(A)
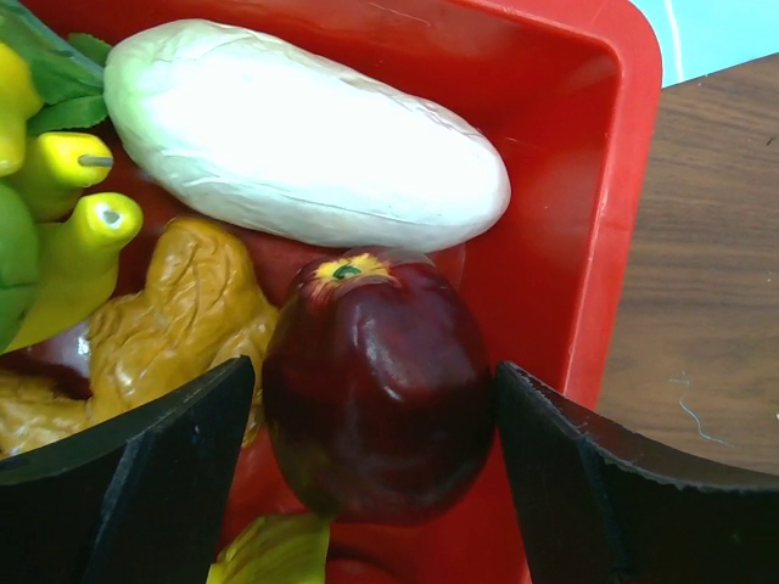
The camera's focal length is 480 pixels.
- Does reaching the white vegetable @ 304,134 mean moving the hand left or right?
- left
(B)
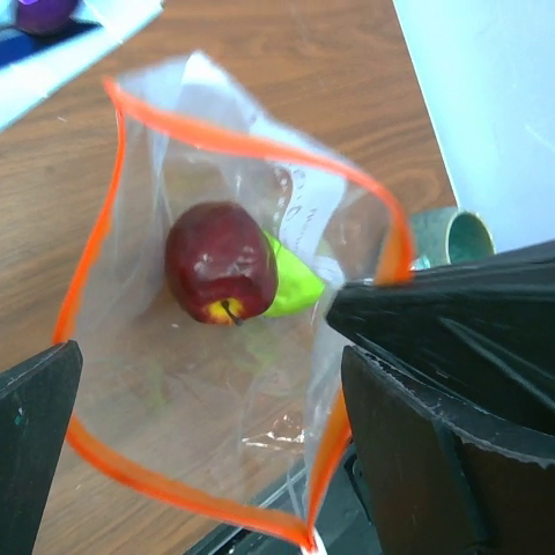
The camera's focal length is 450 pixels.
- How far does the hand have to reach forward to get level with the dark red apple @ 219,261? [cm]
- 13.0cm
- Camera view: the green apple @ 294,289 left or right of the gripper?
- right
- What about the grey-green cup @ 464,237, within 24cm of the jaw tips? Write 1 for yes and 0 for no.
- 0
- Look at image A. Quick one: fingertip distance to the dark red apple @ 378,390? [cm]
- 3.3cm
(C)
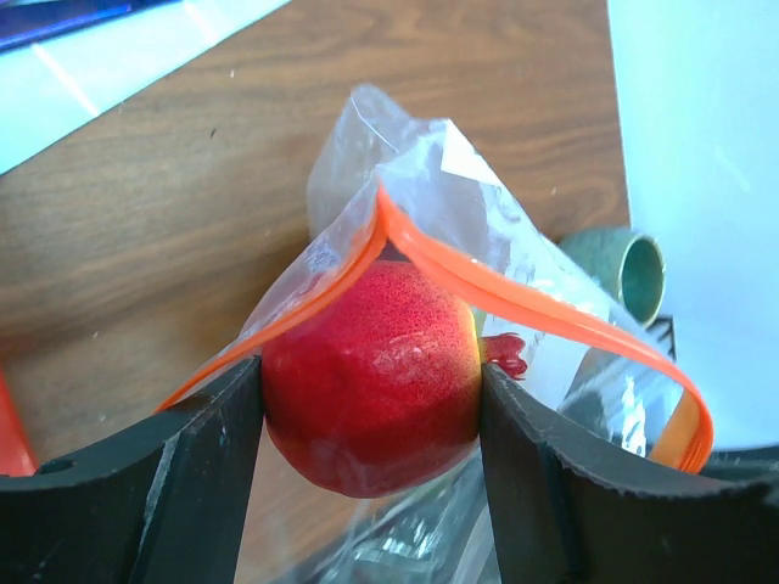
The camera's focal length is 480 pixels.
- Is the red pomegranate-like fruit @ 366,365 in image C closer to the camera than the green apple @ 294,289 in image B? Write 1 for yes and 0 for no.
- 1
